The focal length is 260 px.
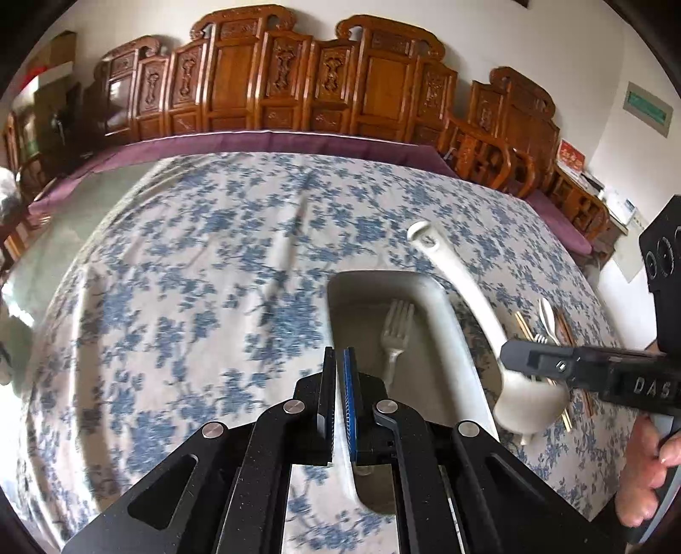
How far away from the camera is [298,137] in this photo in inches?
37.01

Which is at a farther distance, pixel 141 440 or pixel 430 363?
pixel 430 363

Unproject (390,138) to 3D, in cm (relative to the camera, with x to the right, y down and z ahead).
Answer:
(23.7, -72.1, 108.1)

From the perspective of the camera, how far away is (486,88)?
2.921ft

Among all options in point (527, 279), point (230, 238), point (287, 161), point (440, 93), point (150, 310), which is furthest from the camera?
point (440, 93)

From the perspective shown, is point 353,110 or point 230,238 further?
point 353,110

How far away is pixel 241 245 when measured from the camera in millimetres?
329

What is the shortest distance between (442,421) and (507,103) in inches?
61.32

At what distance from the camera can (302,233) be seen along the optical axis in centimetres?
36.2

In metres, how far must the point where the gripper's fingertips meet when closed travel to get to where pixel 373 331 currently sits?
0.144

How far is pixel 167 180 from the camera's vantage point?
0.420 meters

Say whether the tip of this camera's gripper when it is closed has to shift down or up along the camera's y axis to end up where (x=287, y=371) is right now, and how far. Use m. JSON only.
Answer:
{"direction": "down", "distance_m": 0.040}

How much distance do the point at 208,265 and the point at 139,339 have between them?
5.01 inches

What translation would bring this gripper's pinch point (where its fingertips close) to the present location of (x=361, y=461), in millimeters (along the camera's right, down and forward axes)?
(7, 17, -63)

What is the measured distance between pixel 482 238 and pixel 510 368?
39.1 centimetres

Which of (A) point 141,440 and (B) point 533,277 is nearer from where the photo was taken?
(A) point 141,440

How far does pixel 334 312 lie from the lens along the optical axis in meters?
0.269

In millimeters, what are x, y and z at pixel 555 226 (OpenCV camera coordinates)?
(915, -268, 809)

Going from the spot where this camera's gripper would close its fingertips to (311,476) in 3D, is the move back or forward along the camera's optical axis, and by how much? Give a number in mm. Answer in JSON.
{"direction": "forward", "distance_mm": 43}

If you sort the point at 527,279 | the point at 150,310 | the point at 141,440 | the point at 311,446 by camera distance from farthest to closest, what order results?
1. the point at 527,279
2. the point at 150,310
3. the point at 141,440
4. the point at 311,446

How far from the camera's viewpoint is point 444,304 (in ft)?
0.815

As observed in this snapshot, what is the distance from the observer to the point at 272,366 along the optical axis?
0.233 m

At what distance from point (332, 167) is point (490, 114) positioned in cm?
114.0

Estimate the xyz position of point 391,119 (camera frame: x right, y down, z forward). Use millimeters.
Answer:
(241, -799, 1021)

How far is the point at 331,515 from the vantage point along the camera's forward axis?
152mm

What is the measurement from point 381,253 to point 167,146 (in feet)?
3.593

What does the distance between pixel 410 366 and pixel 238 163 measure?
516mm
